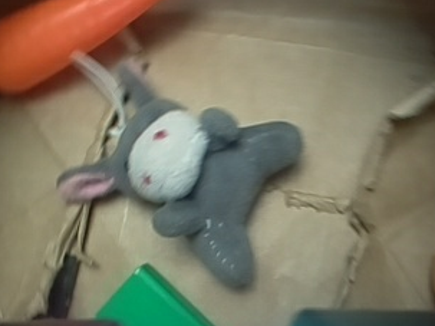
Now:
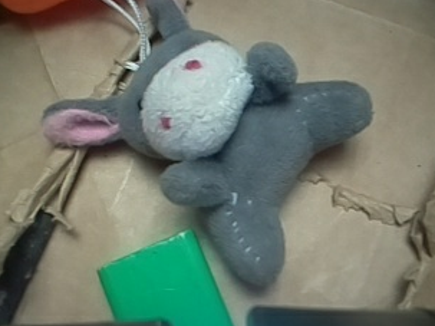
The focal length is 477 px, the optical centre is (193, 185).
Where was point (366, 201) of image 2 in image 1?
[312, 198]
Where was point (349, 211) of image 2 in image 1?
[301, 209]
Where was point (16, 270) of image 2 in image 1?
[58, 301]
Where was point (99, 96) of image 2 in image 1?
[93, 158]
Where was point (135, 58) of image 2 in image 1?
[114, 120]
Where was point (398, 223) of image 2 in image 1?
[340, 211]
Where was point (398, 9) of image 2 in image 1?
[315, 33]
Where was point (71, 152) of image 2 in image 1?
[80, 206]
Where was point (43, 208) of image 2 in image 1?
[68, 252]
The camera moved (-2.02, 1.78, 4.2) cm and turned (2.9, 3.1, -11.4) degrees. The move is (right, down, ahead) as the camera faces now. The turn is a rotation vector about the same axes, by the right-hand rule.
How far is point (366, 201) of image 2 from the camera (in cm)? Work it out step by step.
In image 1: (312, 198)
Lens distortion: small
Without the rotation = (312, 198) rotated by (-2.9, -3.1, 11.4) degrees = (278, 242)
Disparity in x = 278 - 366 = -88 px
Pixels from centre = 278 - 193 = 85 px
Depth = (focal length * move right - pixels from centre * move ahead) / disparity = (477 * (-2.02) - 85 * 4.2) / (-88) = (-963.54 - 357) / (-88) = -1320.54 / (-88) = 15.0 cm
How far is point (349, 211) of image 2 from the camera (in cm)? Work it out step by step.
In image 1: (301, 209)
Lens distortion: small
Without the rotation = (301, 209) rotated by (-2.9, -3.1, 11.4) degrees = (266, 251)
Disparity in x = 266 - 349 = -83 px
Pixels from centre = 266 - 193 = 73 px
Depth = (focal length * move right - pixels from centre * move ahead) / disparity = (477 * (-2.02) - 73 * 4.2) / (-83) = (-963.54 - 306.6) / (-83) = -1270.14 / (-83) = 15.3 cm
